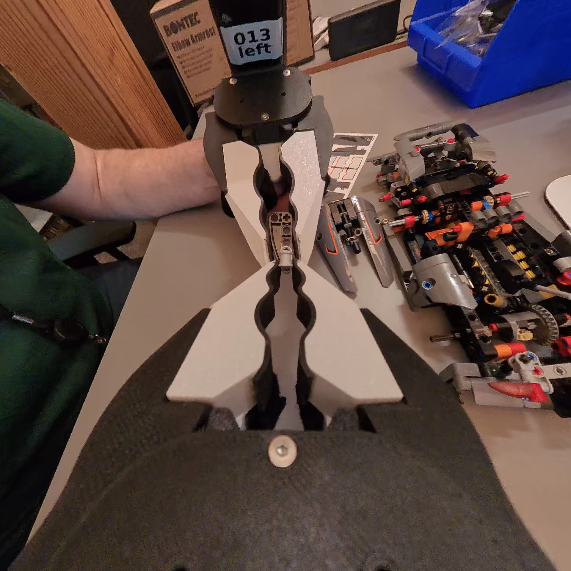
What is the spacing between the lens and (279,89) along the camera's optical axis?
176 mm

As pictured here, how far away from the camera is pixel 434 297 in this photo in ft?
0.553

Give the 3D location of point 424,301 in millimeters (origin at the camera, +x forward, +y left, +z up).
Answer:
(182, -106, -12)

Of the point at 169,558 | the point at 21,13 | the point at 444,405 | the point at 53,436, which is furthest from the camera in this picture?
the point at 21,13

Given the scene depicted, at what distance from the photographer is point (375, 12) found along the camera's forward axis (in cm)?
43.6

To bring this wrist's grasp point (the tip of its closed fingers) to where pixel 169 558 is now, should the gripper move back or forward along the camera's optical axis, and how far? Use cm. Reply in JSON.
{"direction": "back", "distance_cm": 11.5}

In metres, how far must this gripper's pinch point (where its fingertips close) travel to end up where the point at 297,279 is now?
0.034

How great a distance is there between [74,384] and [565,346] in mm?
418

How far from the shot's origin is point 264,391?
0.075m

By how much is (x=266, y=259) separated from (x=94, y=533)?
0.129 meters

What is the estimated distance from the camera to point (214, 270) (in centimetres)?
28.9

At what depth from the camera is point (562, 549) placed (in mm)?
126

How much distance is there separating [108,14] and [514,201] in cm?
75.9

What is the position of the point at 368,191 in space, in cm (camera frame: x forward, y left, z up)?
(29.4, -10.2, 11.5)

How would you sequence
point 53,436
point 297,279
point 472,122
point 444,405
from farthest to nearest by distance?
point 472,122, point 53,436, point 297,279, point 444,405

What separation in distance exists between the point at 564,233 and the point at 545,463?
5.83 inches

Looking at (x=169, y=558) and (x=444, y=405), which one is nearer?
(x=169, y=558)

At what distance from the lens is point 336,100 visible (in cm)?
42.4

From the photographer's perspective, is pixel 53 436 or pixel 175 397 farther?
pixel 53 436

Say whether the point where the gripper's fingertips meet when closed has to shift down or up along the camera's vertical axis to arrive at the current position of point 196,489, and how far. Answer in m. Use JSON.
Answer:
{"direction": "down", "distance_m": 0.052}

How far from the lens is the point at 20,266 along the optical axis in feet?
0.790

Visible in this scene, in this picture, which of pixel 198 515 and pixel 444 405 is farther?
pixel 444 405

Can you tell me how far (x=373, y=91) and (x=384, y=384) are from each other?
1.679 feet

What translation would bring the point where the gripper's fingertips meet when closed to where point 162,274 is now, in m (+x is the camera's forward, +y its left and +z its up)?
(0.153, 0.157, -0.001)

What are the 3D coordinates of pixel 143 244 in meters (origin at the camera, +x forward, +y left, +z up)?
(1.464, 0.866, 0.250)

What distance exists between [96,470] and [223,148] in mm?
183

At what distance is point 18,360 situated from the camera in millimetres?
212
